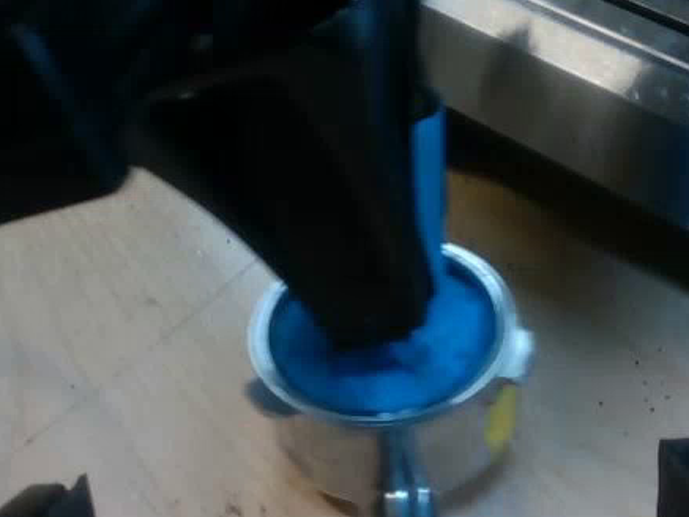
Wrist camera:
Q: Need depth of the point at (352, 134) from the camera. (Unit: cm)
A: 15.5 cm
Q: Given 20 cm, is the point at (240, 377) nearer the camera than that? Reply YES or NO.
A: NO
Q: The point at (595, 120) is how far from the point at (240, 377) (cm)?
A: 11.7 cm
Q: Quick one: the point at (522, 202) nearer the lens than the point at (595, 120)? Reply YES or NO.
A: NO
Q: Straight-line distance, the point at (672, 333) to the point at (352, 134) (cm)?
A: 14.4 cm
